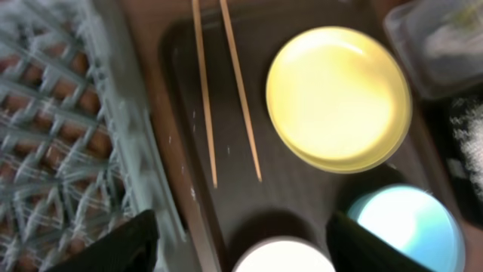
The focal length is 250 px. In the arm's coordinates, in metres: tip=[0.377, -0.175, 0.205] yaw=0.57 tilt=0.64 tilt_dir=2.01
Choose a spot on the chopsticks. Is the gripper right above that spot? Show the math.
Chopsticks: at (239, 81)
Going straight down, the gripper lands at: (226, 194)
Gap right in the image ≈ 0.014 m
Gap up in the image ≈ 0.142 m
Image right, in the arm's axes = (cos(yaw), sin(yaw)) = (cos(0.57), sin(0.57)) = (0.842, 0.540)
Image up, in the arm's axes = (-sin(yaw), cos(yaw)) = (-0.540, 0.842)
Move = gap right × image right + gap up × image up = 0.014 × (0.842, 0.540) + 0.142 × (-0.540, 0.842) = (-0.065, 0.127) m
Goal = tip + move = (0.377, -0.175) + (-0.065, 0.127) = (0.312, -0.048) m
Distance to move = √((-0.065)² + 0.127²) = 0.143 m
Lined up (within 0.02 m)? 0.143 ≥ 0.02, so no
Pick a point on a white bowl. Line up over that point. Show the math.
White bowl: at (283, 258)
Going straight down, the gripper lands at: (226, 194)
Gap right in the image ≈ 0.067 m
Gap up in the image ≈ -0.073 m
Image right, in the arm's axes = (cos(yaw), sin(yaw)) = (cos(0.57), sin(0.57)) = (0.842, 0.540)
Image up, in the arm's axes = (-sin(yaw), cos(yaw)) = (-0.540, 0.842)
Move = gap right × image right + gap up × image up = 0.067 × (0.842, 0.540) + (-0.073) × (-0.540, 0.842) = (0.096, -0.025) m
Goal = tip + move = (0.377, -0.175) + (0.096, -0.025) = (0.473, -0.200) m
Distance to move = √(0.096² + (-0.025)²) = 0.099 m
Lined up before moving (within 0.02 m)? 0.099 ≥ 0.02, so no
